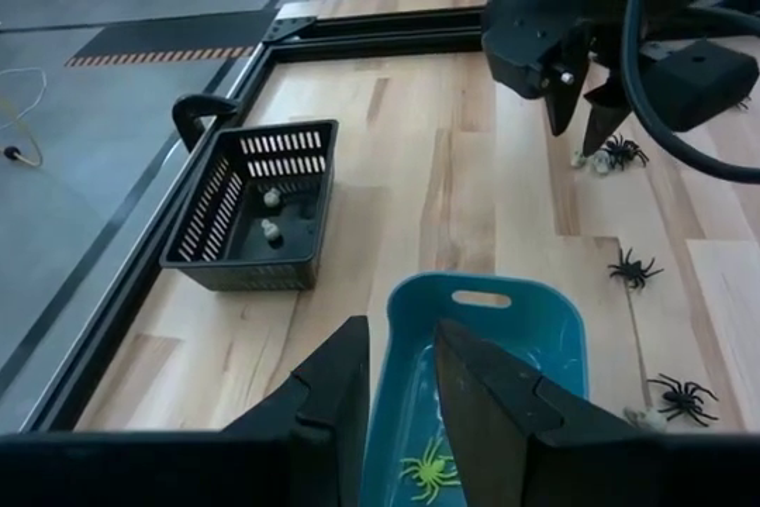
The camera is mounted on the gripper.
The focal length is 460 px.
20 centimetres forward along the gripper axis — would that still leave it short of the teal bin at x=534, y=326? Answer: Nope
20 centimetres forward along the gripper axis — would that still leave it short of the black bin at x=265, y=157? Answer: Yep
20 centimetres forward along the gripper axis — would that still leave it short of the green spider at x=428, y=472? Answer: Nope
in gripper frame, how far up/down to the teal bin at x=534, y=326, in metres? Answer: The up/down move of the end effector in its own frame that lines it up with the teal bin at x=534, y=326 is 0.072 metres down.
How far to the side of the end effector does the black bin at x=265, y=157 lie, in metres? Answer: 0.099 metres left.
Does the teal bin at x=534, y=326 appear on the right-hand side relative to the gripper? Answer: Yep
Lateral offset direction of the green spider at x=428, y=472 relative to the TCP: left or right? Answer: It's right for the green spider at x=428, y=472.
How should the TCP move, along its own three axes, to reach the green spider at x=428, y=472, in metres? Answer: Shift 0.026 metres right, 0.140 metres down and 0.097 metres forward.
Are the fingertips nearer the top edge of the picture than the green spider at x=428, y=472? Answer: Yep.
